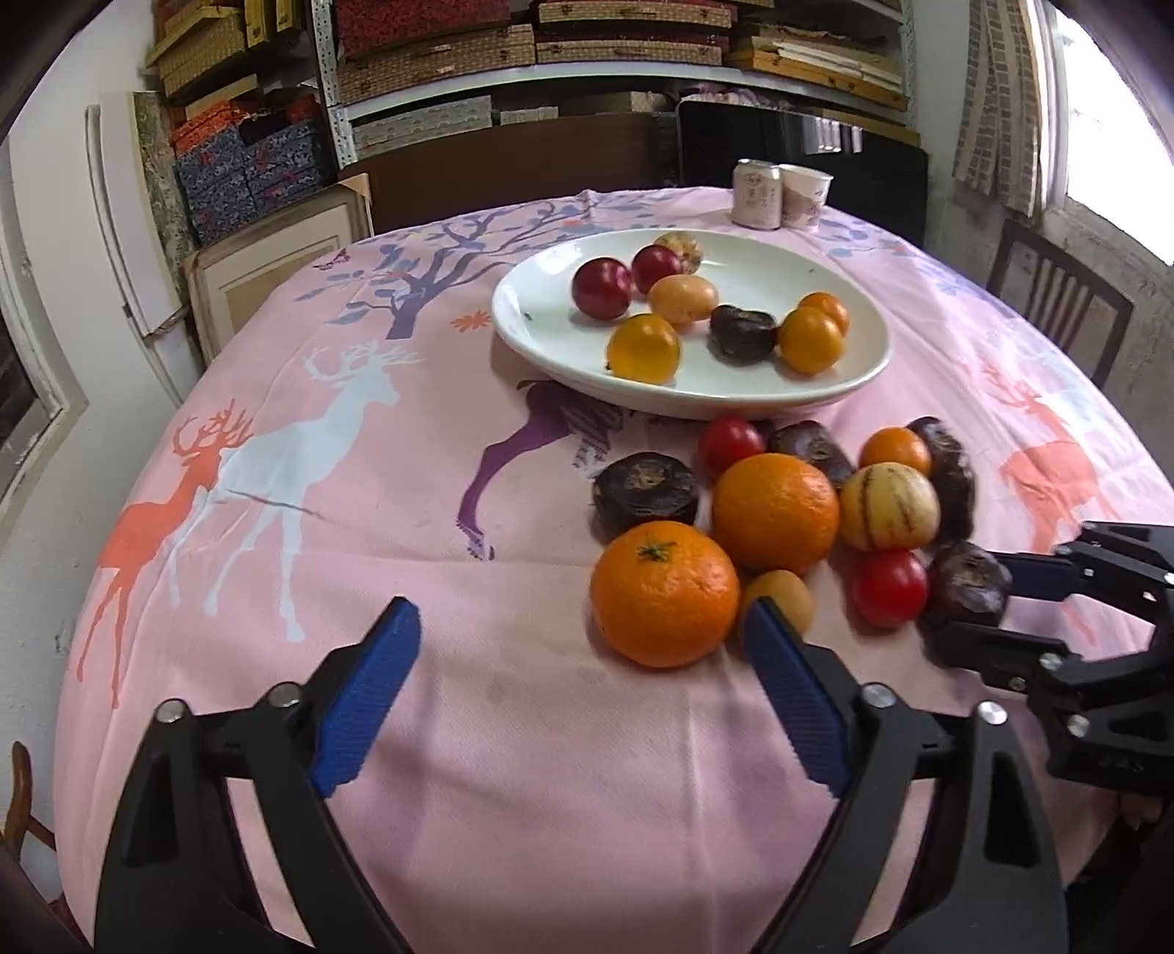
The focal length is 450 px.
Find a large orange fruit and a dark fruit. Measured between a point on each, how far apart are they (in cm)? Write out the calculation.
Large orange fruit: pixel (662, 581), depth ≈ 12.1 cm
Dark fruit: pixel (642, 488), depth ≈ 16.6 cm
Difference across the image ≈ 2.5 cm
Depth difference = 16.6 - 12.1 = 4.5 cm
Distance = √(difference across the image² + depth difference²) = √(2.5² + 4.5²) = 5.1 cm
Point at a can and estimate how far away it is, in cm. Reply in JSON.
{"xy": [756, 180], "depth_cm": 43.4}
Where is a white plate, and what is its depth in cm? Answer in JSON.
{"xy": [540, 323], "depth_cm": 28.2}
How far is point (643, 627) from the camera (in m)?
0.12
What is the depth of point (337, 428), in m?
0.23
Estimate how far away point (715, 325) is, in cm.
24.1
